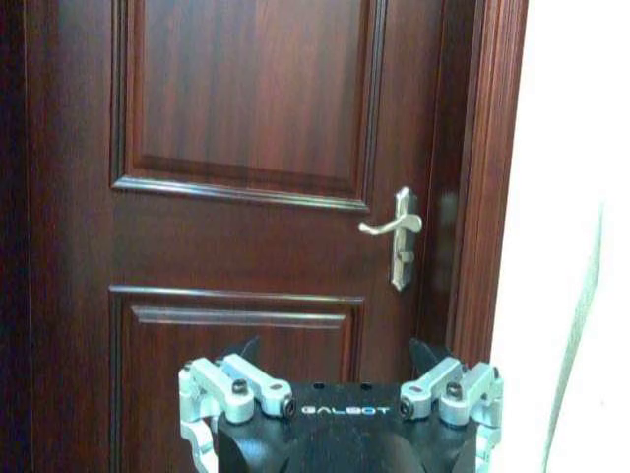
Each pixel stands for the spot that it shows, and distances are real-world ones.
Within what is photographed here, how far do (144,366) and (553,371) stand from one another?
2.384 ft

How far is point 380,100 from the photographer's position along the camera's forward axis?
58.5cm

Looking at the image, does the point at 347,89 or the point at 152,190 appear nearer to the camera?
the point at 152,190

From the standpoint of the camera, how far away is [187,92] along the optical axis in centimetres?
52.7

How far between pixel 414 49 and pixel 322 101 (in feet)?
0.619

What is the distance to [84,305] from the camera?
0.522 meters

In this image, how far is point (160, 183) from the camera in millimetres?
530

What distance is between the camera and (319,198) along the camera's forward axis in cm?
57.9

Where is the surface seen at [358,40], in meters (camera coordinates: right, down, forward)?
(0.069, -0.263, 0.570)

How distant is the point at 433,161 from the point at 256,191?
12.89 inches

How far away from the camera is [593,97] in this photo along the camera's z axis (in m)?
0.554

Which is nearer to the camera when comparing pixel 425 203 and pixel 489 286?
pixel 489 286

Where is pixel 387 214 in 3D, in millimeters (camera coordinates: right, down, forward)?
(127, -34, 604)

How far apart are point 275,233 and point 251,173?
0.285 ft

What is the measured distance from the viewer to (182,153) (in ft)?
1.748

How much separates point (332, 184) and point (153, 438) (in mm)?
463

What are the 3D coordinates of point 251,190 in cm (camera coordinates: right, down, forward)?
(-11.9, -6.2, 55.7)

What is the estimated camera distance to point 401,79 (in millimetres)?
589

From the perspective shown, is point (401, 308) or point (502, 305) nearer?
point (502, 305)

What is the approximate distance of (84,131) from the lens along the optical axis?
502 millimetres

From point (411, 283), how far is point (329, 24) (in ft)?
1.262
